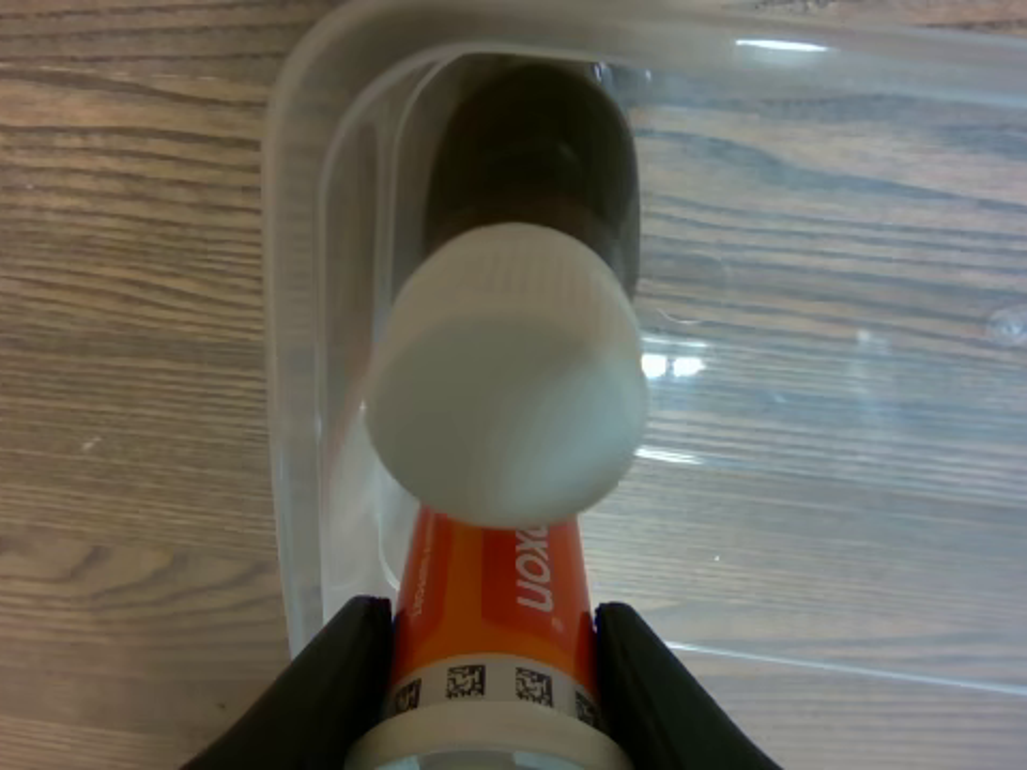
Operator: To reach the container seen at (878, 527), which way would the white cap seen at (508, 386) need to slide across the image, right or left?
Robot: right
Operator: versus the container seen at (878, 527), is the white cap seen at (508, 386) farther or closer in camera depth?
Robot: closer
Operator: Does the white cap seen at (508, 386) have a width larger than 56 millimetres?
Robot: no
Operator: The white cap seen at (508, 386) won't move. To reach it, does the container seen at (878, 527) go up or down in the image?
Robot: up
